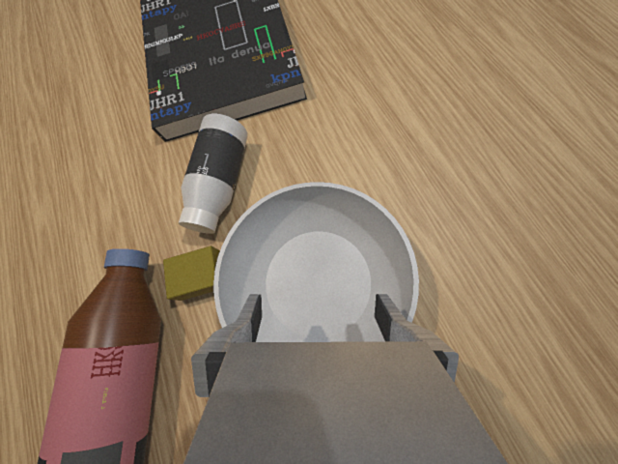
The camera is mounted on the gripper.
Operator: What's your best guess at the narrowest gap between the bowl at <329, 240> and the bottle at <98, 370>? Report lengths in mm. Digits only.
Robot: 55
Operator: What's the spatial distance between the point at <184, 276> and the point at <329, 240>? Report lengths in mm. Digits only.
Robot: 123
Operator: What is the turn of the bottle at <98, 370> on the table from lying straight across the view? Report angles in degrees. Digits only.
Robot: 88
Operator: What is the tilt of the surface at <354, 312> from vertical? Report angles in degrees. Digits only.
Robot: 90
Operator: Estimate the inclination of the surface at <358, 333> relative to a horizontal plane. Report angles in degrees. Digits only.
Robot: 41
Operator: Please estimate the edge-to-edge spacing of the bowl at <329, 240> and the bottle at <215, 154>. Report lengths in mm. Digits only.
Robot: 28
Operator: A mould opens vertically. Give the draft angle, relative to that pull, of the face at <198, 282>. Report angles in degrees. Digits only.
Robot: 90
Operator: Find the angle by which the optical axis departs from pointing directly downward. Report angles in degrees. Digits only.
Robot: 18
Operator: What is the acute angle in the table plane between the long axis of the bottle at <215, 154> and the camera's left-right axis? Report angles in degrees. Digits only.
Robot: 80
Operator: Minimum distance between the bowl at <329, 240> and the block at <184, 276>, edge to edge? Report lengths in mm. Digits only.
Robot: 12
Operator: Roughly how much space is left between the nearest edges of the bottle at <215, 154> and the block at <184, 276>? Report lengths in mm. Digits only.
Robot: 13
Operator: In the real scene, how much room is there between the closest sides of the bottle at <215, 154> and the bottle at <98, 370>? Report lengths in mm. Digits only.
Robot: 33
